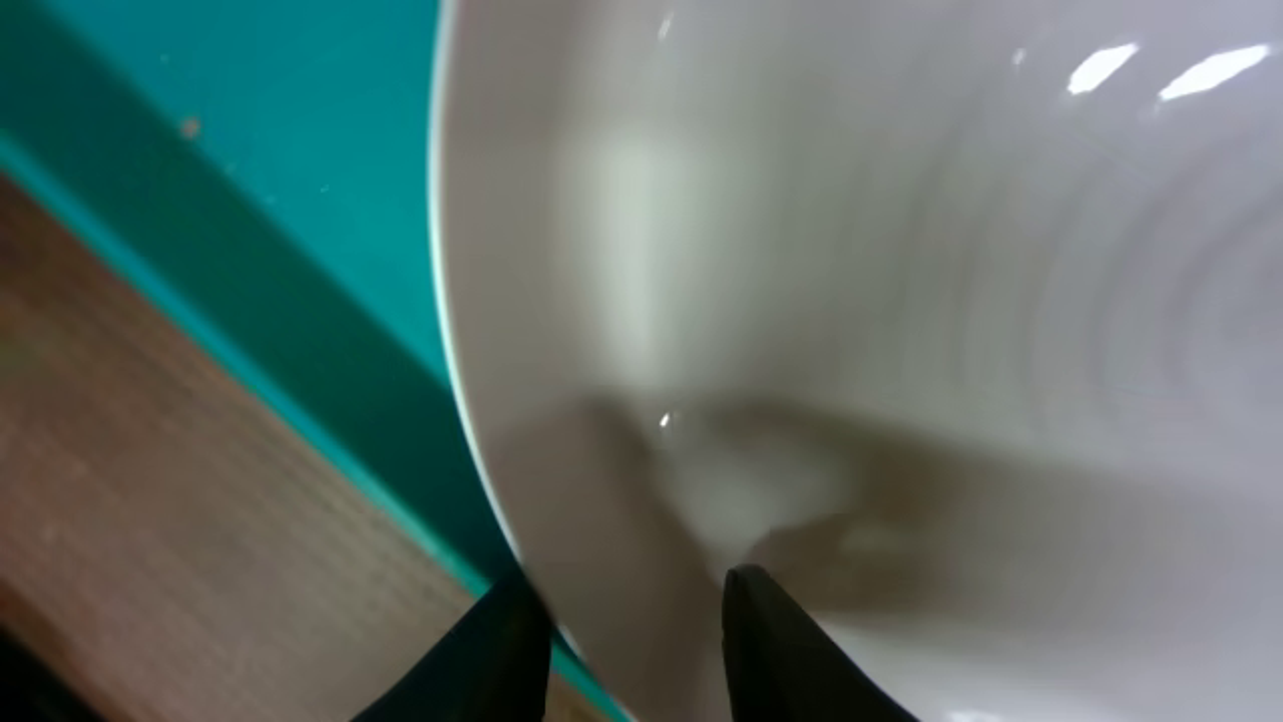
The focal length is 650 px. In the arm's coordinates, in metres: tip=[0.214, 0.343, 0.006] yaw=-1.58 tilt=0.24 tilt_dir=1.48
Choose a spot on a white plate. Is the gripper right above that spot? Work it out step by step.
White plate: pixel (863, 239)
Spot straight below the gripper: (634, 596)
Gap right in the picture ≈ 0.027 m
Gap up in the picture ≈ 0.051 m
Picture right, in the arm's axes = (cos(yaw), sin(yaw)) = (cos(-1.58), sin(-1.58)) = (-0.009, -1.000)
Picture up, in the arm's axes = (-sin(yaw), cos(yaw)) = (1.000, -0.009)
Move = gap right * picture right + gap up * picture up = 0.027 * (-0.009, -1.000) + 0.051 * (1.000, -0.009) = (0.051, -0.027) m
Target = tip + move = (0.214, 0.343) + (0.051, -0.027) = (0.265, 0.316) m
Length of the move = sqrt(0.051^2 + (-0.027)^2) = 0.058 m
Lined up (within 0.02 m)? 0.058 >= 0.02, so no
